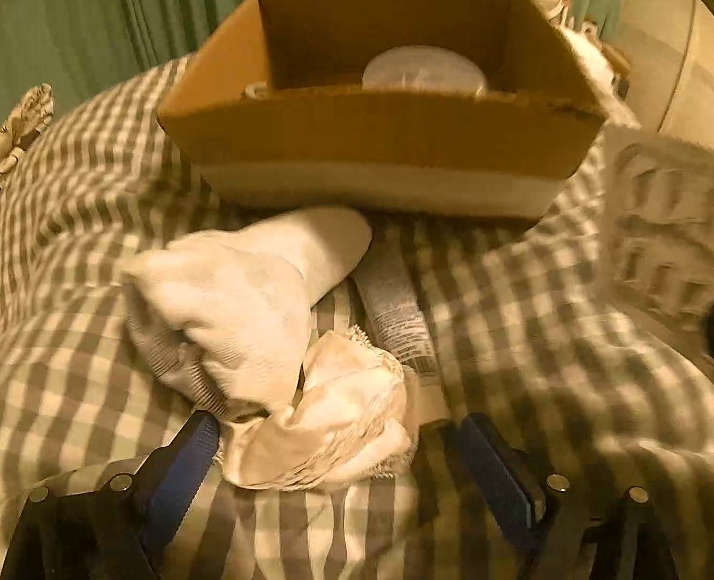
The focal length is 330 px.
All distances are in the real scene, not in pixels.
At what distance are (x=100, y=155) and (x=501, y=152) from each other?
0.921ft

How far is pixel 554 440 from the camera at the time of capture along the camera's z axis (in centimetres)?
9.9

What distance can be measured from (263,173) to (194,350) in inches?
4.31

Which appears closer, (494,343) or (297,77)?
(494,343)

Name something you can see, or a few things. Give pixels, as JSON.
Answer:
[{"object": "crumpled white lace-edged cloth", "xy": [329, 440]}]

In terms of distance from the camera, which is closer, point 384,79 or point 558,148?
point 558,148

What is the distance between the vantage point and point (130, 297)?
0.089 meters

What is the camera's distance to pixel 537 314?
14.1 centimetres

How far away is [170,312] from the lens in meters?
0.081

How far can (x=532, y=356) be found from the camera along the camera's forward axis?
0.134 m

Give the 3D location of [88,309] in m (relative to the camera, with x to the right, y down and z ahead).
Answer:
(-0.116, 0.005, 0.107)

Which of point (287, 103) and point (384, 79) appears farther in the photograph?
point (384, 79)

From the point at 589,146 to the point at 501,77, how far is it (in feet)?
0.566

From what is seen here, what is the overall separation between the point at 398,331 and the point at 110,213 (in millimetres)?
189

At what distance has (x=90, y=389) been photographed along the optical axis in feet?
0.288

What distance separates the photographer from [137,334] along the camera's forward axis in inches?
3.57

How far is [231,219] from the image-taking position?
0.661 feet

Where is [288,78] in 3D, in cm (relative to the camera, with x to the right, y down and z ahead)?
(-6.1, -20.4, 26.1)
